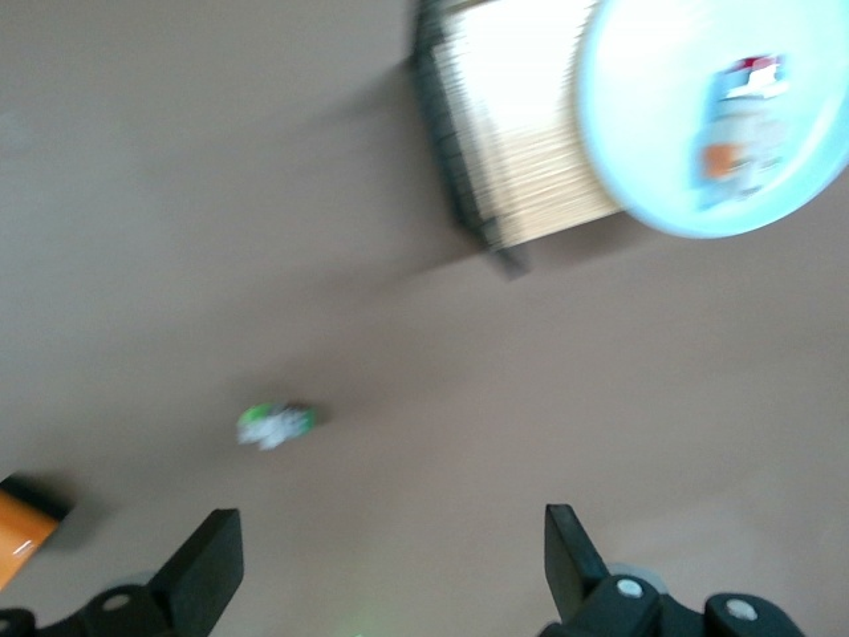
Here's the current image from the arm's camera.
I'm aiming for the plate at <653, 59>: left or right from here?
From what I can see, right.
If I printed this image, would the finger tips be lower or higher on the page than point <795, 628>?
The finger tips are higher in the image.
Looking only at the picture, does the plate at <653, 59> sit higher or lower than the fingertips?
The plate at <653, 59> is higher in the picture.
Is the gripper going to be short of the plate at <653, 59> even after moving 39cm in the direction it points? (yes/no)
no
